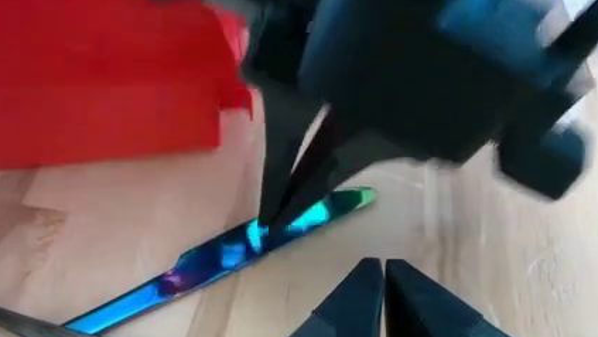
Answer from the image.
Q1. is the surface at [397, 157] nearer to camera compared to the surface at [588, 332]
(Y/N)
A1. Y.

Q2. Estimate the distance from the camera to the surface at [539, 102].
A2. 100 mm.

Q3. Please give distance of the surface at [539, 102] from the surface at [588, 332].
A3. 160 mm.

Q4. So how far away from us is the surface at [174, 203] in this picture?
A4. 241 mm.

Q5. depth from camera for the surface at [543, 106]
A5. 101 mm.

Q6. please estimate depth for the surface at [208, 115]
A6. 249 mm.

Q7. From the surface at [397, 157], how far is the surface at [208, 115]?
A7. 116 mm.

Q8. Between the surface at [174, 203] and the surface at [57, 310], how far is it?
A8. 71 mm.

